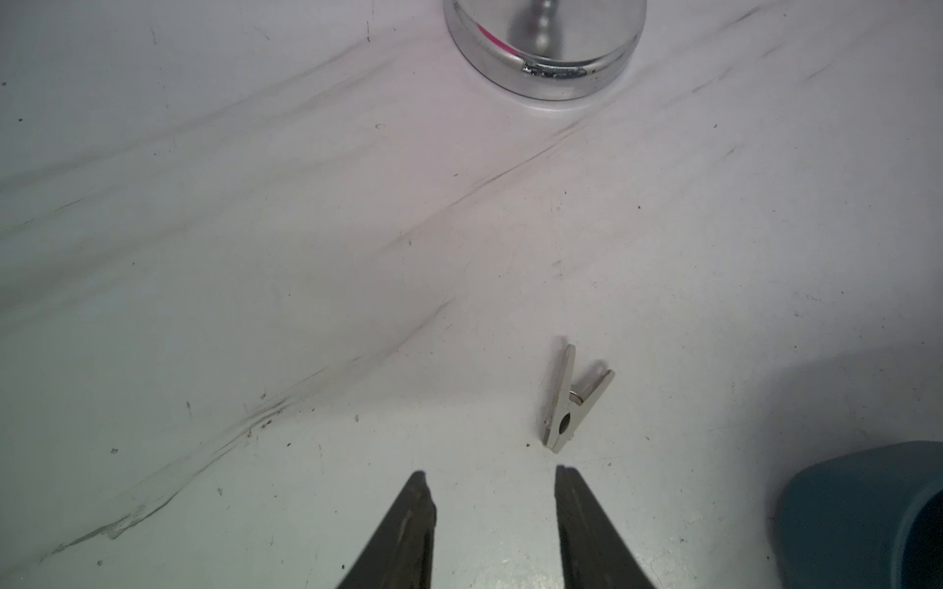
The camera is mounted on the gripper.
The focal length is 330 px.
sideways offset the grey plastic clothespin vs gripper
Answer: It comes to 53 mm right.
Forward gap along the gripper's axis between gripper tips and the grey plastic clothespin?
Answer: 81 mm in the pointing direction.
